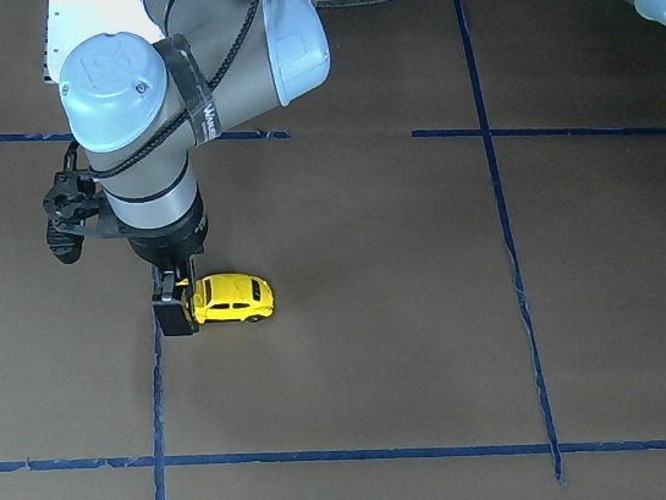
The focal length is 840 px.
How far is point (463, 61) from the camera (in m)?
1.061
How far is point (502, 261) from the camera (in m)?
0.946
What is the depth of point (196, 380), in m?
0.871
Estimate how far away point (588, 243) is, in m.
0.962
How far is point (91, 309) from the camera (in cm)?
89.6
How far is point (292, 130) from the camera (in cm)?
100.9
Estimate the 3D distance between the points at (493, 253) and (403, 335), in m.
0.153
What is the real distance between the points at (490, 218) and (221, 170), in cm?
31.4
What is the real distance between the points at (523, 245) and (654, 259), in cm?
14.9
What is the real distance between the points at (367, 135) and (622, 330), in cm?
36.4
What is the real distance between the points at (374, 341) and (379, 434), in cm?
10.5
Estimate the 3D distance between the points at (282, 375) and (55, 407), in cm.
23.5
